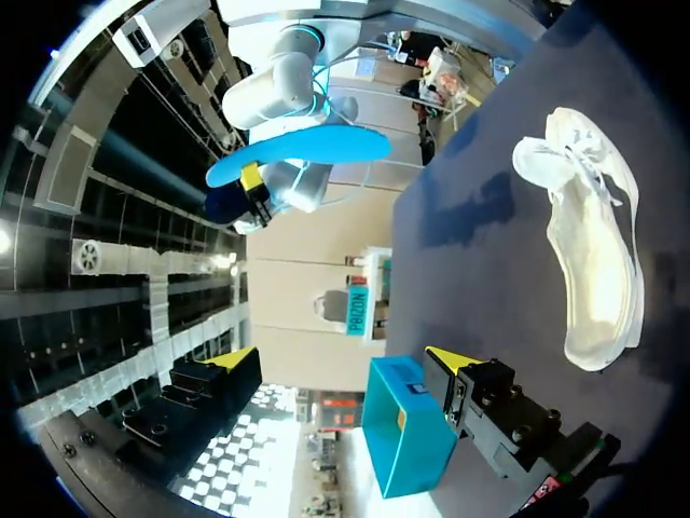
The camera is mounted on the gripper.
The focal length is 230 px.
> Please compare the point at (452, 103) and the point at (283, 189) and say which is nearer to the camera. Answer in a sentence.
Between the point at (452, 103) and the point at (283, 189), the one that comes first in depth is the point at (283, 189).
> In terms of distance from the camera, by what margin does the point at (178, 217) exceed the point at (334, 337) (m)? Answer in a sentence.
The point at (178, 217) sits deeper in the scene than the point at (334, 337), by 1.69 meters.
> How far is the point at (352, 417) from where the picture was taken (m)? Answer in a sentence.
As far as I can tell, the point at (352, 417) is 3.64 meters from the camera.
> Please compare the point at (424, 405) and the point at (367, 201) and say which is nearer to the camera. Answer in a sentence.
Out of the point at (424, 405) and the point at (367, 201), closest to the camera is the point at (424, 405).
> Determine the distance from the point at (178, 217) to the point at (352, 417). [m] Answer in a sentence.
Measured in 3D, the distance from the point at (178, 217) to the point at (352, 417) is 5.63 meters.
